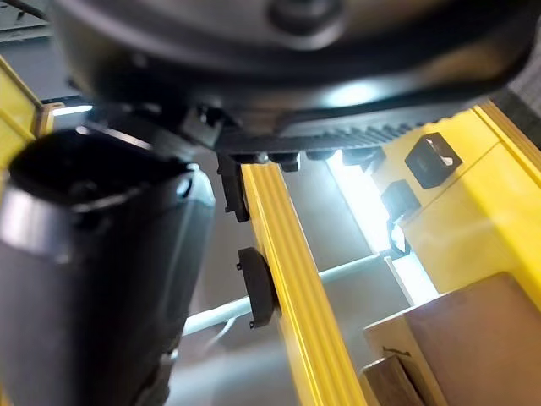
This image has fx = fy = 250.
Prompt: From the point at x=168, y=335, how far is the point at x=344, y=370?
(A) 548 millimeters (B) 271 millimeters (C) 66 millimeters (D) 134 millimeters
Response: B

Prompt: Am I right that the point at x=192, y=124 is closer to the camera than the point at x=344, y=370, or not?
(A) Yes (B) No
Response: A

Prompt: Which has the lower depth value, the point at x=275, y=200 or the point at x=138, y=378?
(A) the point at x=275, y=200 (B) the point at x=138, y=378
Response: B

Prompt: How far is the point at x=170, y=35 from me, looking through this camera?
(A) 11 millimeters (B) 22 millimeters (C) 85 millimeters (D) 43 millimeters
Response: D

Prompt: If I'm looking through this camera, how far away is the point at x=183, y=301?
(A) 79 millimeters (B) 43 millimeters
Response: A

Prompt: Give the 3D distance separating the point at x=170, y=35 and the point at x=192, y=124. Give it in millimetres.
Response: 18 millimeters.

